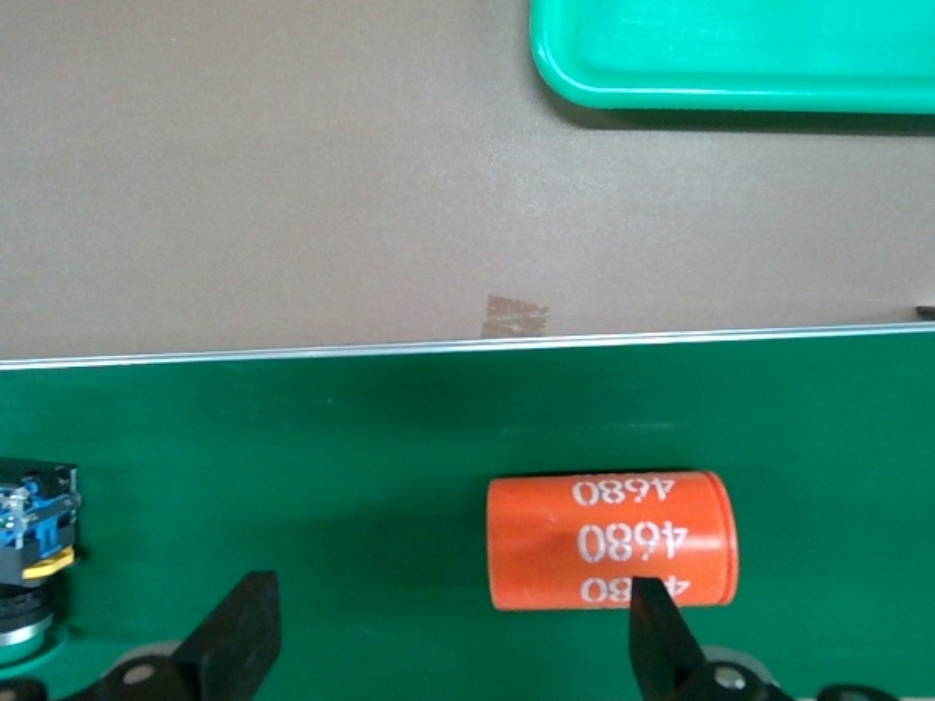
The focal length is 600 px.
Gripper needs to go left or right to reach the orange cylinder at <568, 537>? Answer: Right.
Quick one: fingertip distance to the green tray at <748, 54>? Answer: 0.255 m.
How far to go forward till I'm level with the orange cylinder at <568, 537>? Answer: 0.037 m.
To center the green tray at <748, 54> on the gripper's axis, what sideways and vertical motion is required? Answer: Right by 0.122 m, up by 0.188 m.
